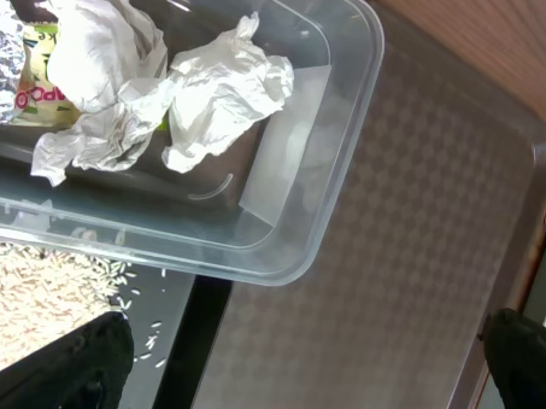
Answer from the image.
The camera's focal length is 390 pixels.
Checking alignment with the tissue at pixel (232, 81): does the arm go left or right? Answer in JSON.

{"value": "left"}

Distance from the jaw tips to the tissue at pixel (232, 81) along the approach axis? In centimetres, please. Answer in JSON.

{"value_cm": 12}

